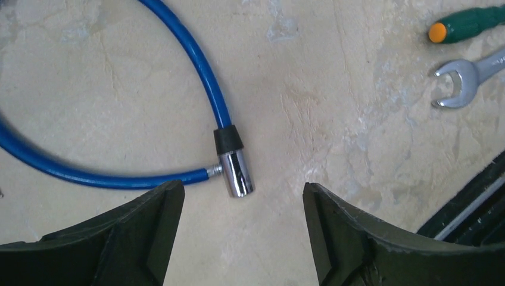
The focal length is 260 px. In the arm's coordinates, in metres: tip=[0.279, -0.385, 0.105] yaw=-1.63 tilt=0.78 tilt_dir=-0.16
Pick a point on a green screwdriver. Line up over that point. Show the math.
Green screwdriver: pixel (460, 26)
Going straight down, the gripper lands at: (238, 168)
Offset right in the image ≈ 0.193 m
Offset up in the image ≈ 0.125 m
Image right, in the arm's axes = (cos(yaw), sin(yaw)) = (cos(-1.63), sin(-1.63)) = (-0.059, -0.998)
Image up, in the arm's axes = (-sin(yaw), cos(yaw)) = (0.998, -0.059)
Move = offset right × image right + offset up × image up = 0.193 × (-0.059, -0.998) + 0.125 × (0.998, -0.059) = (0.113, -0.200) m
Target = tip + move = (0.279, -0.385) + (0.113, -0.200) = (0.392, -0.585) m
Length of the move = √(0.113² + (-0.200)²) = 0.230 m
Lined up already (within 0.02 m)? 0.230 ≥ 0.02, so no
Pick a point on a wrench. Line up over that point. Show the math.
Wrench: pixel (474, 72)
Going straight down, the gripper lands at: (238, 168)
Offset right in the image ≈ 0.230 m
Offset up in the image ≈ 0.090 m
Image right, in the arm's axes = (cos(yaw), sin(yaw)) = (cos(-1.63), sin(-1.63)) = (-0.059, -0.998)
Image up, in the arm's axes = (-sin(yaw), cos(yaw)) = (0.998, -0.059)
Move = offset right × image right + offset up × image up = 0.230 × (-0.059, -0.998) + 0.090 × (0.998, -0.059) = (0.076, -0.235) m
Target = tip + move = (0.279, -0.385) + (0.076, -0.235) = (0.355, -0.620) m
Length of the move = √(0.076² + (-0.235)²) = 0.247 m
Lined up already (within 0.02 m)? 0.247 ≥ 0.02, so no
